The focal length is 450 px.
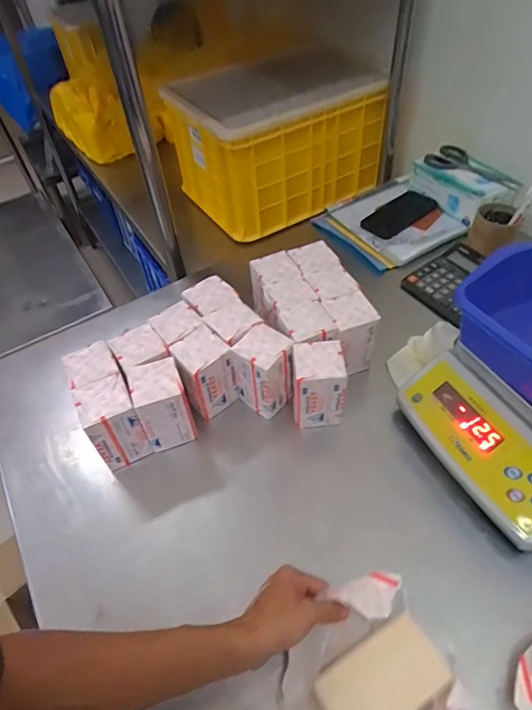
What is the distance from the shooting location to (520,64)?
1.016m

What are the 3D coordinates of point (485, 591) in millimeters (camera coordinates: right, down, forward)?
(251, 271, 514)

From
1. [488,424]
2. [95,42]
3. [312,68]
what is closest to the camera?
[488,424]

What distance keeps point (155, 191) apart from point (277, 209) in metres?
0.324

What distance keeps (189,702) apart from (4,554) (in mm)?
1027

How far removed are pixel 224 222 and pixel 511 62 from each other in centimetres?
75.5

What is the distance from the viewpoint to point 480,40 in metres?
0.997

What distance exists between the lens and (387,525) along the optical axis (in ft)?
1.857

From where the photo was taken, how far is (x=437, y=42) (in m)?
0.995

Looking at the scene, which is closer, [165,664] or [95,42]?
[165,664]

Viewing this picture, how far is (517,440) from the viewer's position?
21.68 inches

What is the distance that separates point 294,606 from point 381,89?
111.2 centimetres

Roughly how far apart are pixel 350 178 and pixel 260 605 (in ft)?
3.428

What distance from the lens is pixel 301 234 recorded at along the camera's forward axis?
104.1cm

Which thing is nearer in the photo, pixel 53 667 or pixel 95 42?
pixel 53 667

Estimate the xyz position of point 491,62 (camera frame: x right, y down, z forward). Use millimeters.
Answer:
(513, -665, 1023)

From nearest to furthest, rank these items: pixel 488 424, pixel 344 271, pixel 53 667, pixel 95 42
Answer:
pixel 53 667 < pixel 488 424 < pixel 344 271 < pixel 95 42

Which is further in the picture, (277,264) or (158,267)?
(158,267)

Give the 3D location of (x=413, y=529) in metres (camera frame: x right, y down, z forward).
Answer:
(0.184, 0.217, 0.559)

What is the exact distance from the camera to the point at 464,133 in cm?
111.9

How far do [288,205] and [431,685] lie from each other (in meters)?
0.976

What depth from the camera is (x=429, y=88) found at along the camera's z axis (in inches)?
41.68

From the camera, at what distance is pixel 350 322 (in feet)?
2.102
